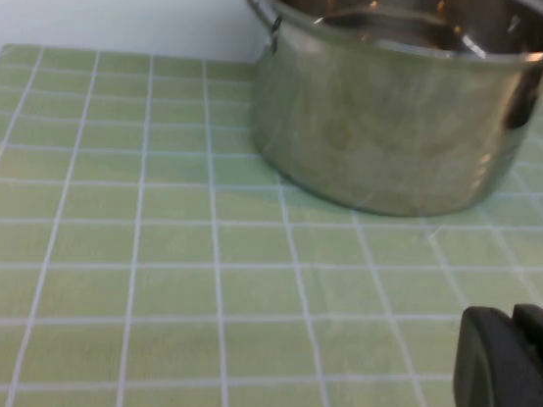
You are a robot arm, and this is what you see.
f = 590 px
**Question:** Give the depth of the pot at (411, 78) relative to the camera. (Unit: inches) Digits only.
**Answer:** 13.6

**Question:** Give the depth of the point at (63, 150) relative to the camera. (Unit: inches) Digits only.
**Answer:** 17.3

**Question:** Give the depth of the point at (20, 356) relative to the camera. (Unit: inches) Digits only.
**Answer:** 11.5

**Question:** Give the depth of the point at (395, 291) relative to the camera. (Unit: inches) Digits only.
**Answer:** 14.1

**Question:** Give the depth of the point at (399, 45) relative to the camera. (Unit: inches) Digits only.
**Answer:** 13.2

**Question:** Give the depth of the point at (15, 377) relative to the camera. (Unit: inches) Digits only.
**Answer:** 11.1

